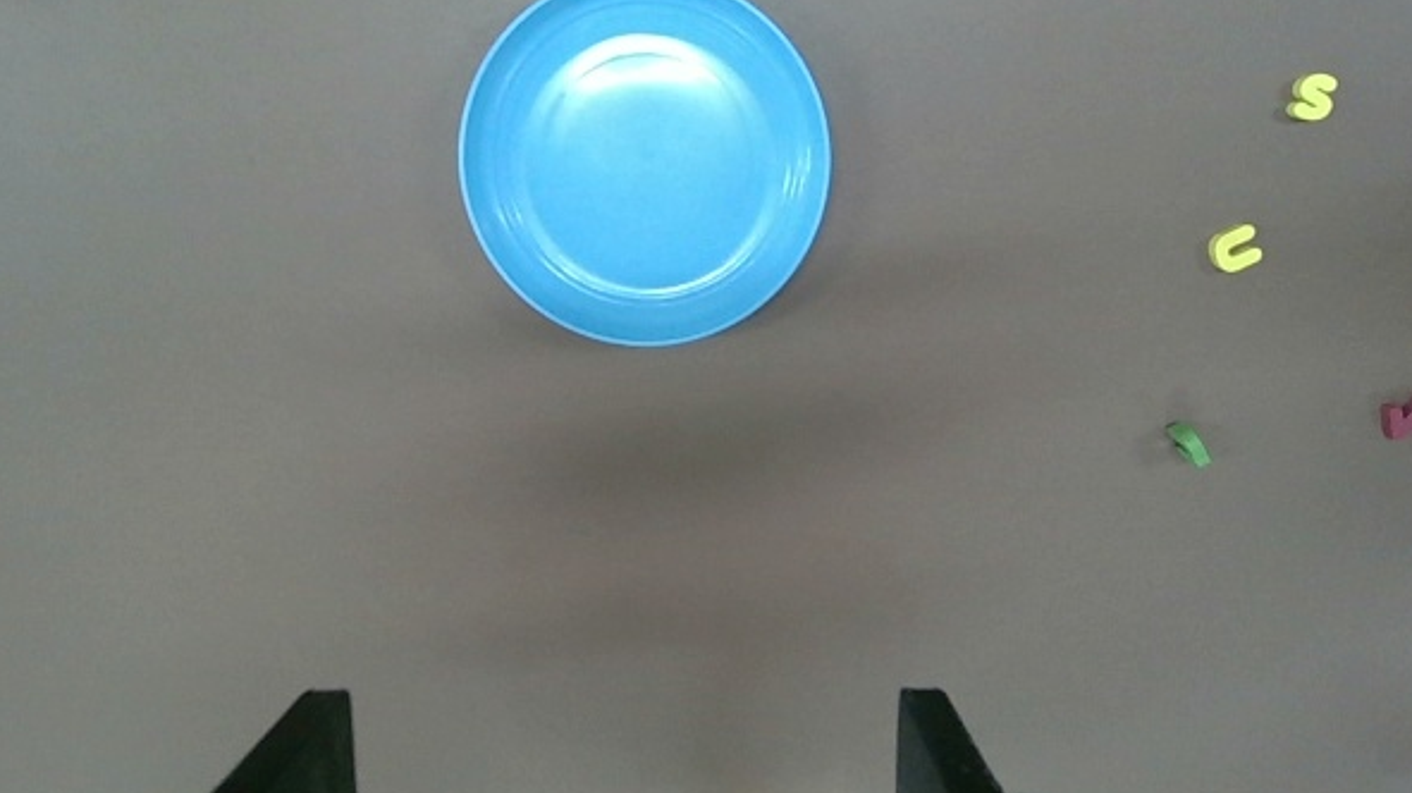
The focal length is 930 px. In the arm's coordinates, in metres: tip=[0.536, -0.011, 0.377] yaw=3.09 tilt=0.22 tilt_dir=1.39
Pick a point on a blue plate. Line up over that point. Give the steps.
Blue plate: pixel (648, 156)
Spot straight below the gripper: (684, 270)
Offset right in the image ≈ -0.017 m
Offset up in the image ≈ 0.063 m
Image right, in the arm's axes = (cos(yaw), sin(yaw)) = (cos(3.09), sin(3.09)) = (-0.999, 0.052)
Image up, in the arm's axes = (-sin(yaw), cos(yaw)) = (-0.052, -0.999)
Move = offset right · image right + offset up · image up = -0.017 · (-0.999, 0.052) + 0.063 · (-0.052, -0.999) = (0.014, -0.064) m
Goal = tip + move = (0.536, -0.011) + (0.014, -0.064) = (0.550, -0.075) m
Distance to move = √(0.014² + (-0.064)²) = 0.066 m
Already lined up (within 0.02 m)? 0.066 ≥ 0.02, so no
